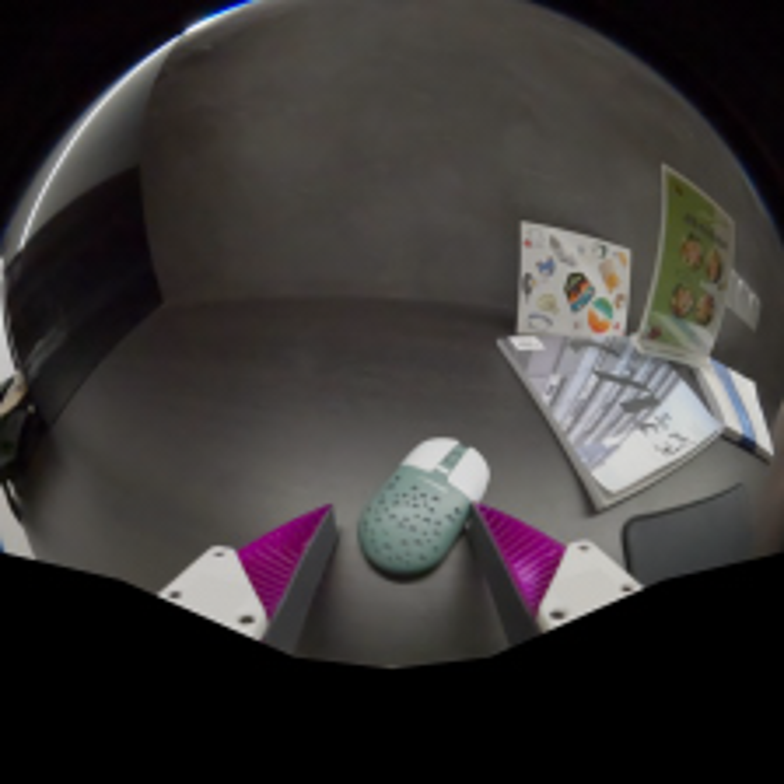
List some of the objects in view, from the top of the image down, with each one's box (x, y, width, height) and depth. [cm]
1. white sticker sheet: [518, 220, 112, 116]; 35.2 cm
2. gray magazine: [497, 336, 227, 175]; 24.9 cm
3. green and white computer mouse: [357, 438, 133, 140]; 16.1 cm

